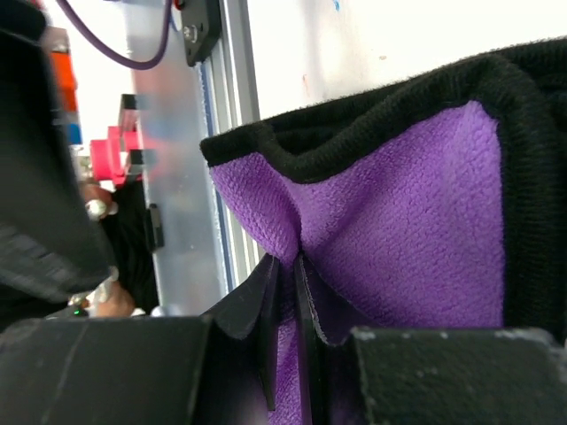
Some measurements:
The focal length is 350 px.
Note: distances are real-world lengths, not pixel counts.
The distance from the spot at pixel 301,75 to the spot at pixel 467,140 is 0.10 metres.
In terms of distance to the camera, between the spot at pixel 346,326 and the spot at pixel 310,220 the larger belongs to the spot at pixel 310,220.
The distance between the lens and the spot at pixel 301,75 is 0.17 metres.
